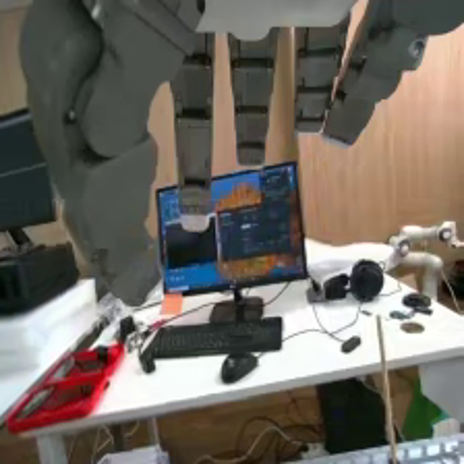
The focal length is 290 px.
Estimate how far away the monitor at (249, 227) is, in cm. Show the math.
True size: about 52.4 cm
Edges: (161, 237), (301, 222)
Size in pixels = sqrt((301 - 161)^2 + (237 - 222)^2) = 141 px
Distance = focal length * true size / size in pixels = 290 * 52.4 / 141 = 107.8 cm
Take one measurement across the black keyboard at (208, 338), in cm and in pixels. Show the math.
True size: about 43.5 cm
Edges: (149, 343), (281, 333)
Size in pixels = sqrt((281 - 149)^2 + (343 - 333)^2) = 132 px
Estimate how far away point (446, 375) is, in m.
0.704
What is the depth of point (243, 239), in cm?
104.0
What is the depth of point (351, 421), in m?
0.892
